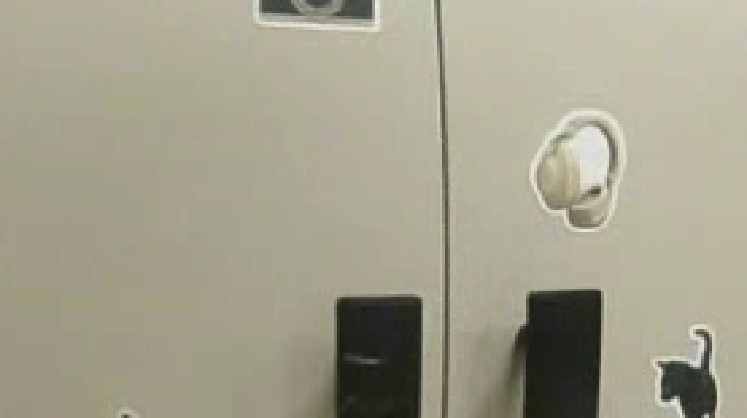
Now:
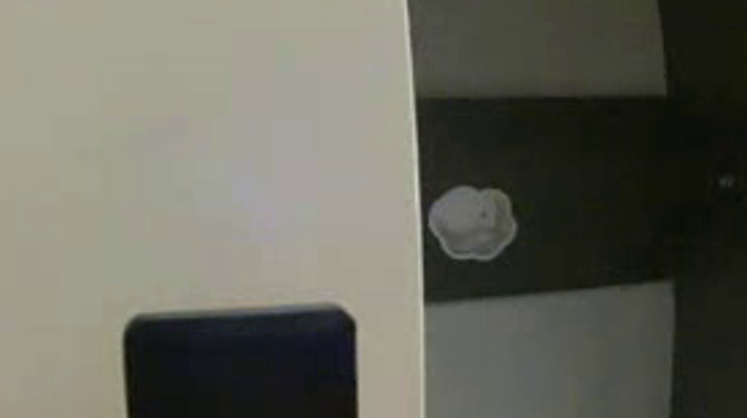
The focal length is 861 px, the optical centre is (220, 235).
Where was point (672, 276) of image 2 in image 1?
hidden
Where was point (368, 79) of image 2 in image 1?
[422, 196]
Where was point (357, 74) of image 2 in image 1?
[417, 194]
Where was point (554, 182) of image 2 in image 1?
hidden
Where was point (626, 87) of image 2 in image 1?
hidden
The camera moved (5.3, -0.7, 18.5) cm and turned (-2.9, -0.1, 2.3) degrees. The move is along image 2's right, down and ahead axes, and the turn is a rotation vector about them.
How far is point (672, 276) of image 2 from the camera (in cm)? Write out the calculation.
In image 1: hidden, so can't triangulate
Depth by eye ≈ 47.3 cm
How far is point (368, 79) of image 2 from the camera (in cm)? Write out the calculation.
In image 1: (422, 196)
Lens distortion: too large to triangulate
Depth by eye ≈ 14.1 cm
